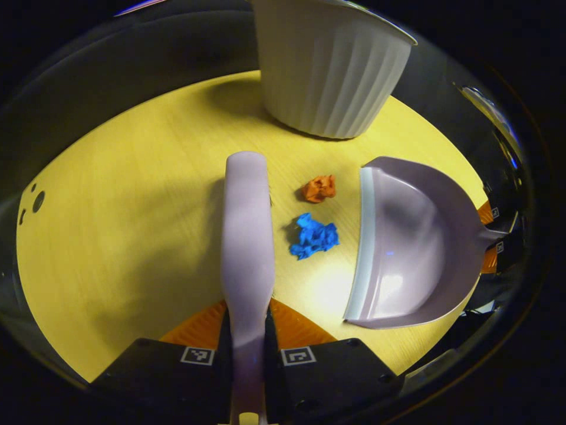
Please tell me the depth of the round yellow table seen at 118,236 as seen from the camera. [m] ~0.162 m
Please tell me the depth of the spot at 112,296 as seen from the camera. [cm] ~13.4 cm
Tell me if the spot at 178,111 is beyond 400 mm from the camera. nope
